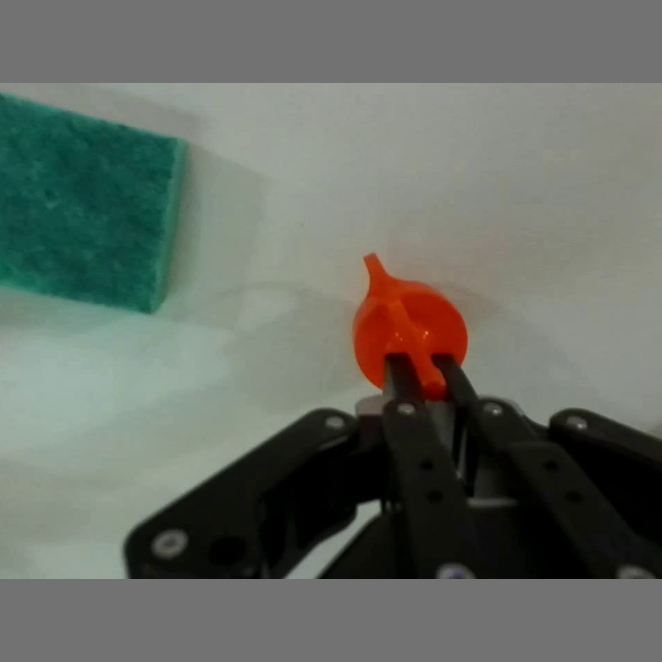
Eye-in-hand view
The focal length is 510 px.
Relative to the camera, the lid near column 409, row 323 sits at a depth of 17.9 centimeters.
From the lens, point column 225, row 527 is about 8.7 centimeters away.
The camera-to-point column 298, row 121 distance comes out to 18.5 centimeters.
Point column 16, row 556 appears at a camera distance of 22.5 centimeters.
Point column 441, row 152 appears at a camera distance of 19.4 centimeters.
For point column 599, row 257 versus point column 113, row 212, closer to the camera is point column 113, row 212.
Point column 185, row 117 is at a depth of 18.1 centimeters.
